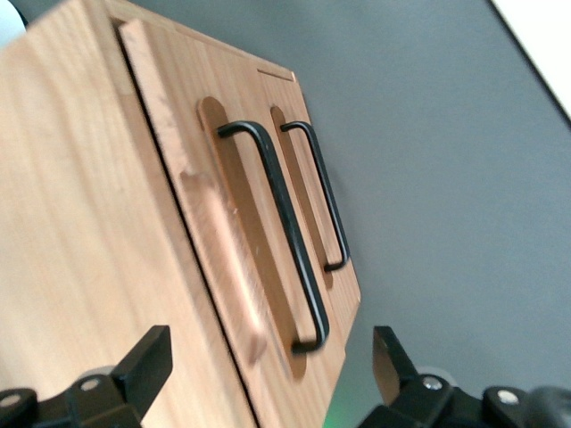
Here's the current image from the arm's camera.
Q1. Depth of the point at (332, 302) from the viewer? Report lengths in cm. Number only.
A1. 38.2

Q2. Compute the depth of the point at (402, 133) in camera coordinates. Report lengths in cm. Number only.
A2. 44.4

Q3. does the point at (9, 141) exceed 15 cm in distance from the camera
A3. Yes

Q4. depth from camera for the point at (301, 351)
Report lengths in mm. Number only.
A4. 245

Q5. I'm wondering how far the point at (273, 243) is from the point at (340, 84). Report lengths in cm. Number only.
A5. 28.9

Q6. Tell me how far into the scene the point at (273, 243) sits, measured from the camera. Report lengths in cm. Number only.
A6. 25.6

